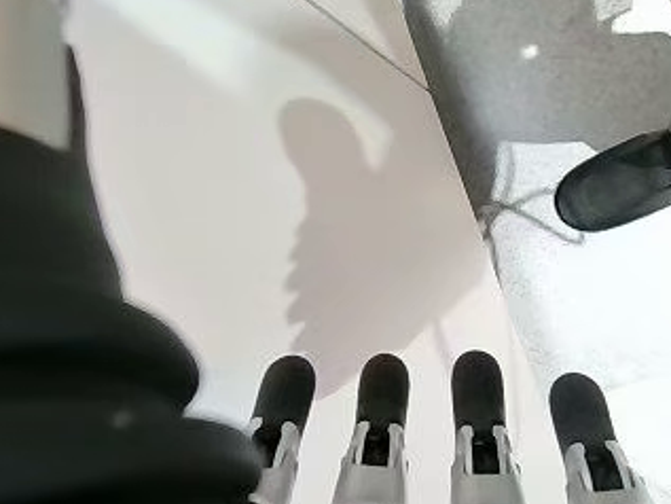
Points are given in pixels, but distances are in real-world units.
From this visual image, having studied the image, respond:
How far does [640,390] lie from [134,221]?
0.517 m

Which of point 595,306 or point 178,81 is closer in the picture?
point 178,81

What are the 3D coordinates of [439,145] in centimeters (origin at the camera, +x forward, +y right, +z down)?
(50.7, 8.1, -8.3)

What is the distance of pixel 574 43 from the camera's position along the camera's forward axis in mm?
573

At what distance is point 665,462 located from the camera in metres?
0.550

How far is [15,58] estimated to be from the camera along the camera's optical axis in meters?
0.075

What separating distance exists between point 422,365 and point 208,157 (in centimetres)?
14.9

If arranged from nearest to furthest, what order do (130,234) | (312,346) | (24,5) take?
1. (24,5)
2. (130,234)
3. (312,346)

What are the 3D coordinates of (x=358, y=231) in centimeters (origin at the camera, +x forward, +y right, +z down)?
(29.1, 1.1, -0.9)

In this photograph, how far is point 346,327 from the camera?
0.802 feet

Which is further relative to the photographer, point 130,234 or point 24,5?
point 130,234

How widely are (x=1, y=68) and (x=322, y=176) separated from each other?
8.07 inches

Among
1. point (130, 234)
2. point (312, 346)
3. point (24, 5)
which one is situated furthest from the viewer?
point (312, 346)

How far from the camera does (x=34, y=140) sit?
0.072m

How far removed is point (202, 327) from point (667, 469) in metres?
0.521

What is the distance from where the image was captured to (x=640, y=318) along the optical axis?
1.827ft

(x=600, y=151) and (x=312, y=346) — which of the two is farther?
(x=600, y=151)

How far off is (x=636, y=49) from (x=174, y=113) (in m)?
0.493

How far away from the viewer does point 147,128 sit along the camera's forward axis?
182mm

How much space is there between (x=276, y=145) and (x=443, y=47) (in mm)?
412

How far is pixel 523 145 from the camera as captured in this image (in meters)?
0.588

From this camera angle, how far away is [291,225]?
23.5cm

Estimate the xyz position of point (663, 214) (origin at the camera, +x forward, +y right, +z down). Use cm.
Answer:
(55.2, 28.5, -3.2)
